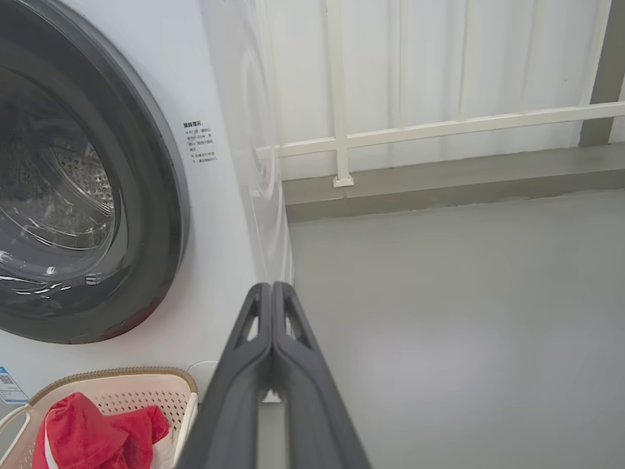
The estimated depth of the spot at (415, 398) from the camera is 0.64 m.
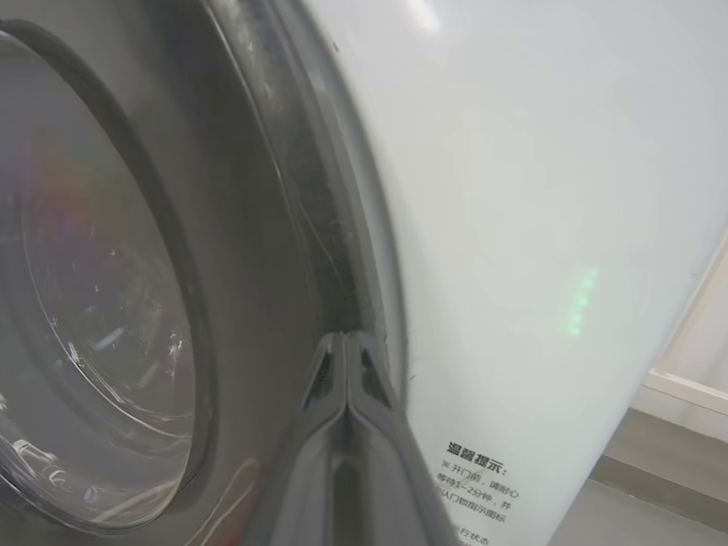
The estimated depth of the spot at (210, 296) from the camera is 0.14 m.
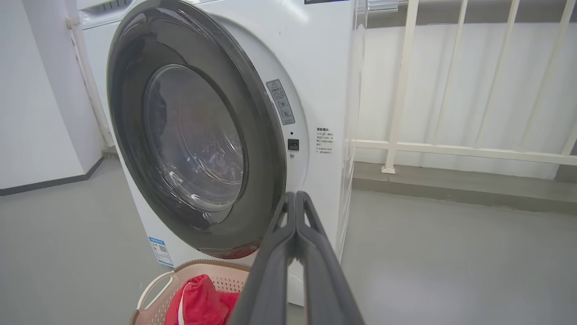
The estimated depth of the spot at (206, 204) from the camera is 0.55 m.
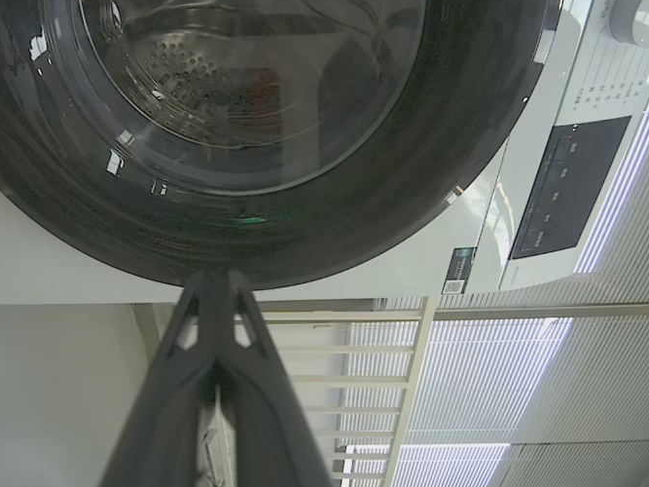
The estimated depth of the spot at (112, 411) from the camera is 1.34 m.
